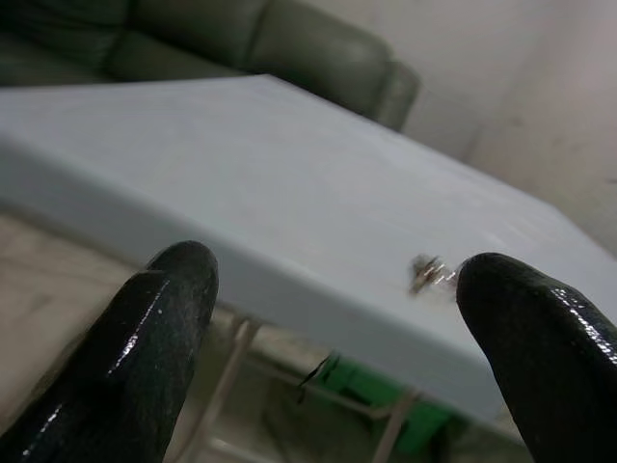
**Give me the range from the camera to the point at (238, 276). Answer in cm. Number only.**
22.2

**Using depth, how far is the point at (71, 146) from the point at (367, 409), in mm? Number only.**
884

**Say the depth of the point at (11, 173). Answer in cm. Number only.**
21.3

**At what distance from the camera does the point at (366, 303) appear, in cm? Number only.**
22.7

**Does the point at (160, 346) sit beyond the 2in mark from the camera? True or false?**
true

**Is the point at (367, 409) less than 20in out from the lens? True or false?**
false

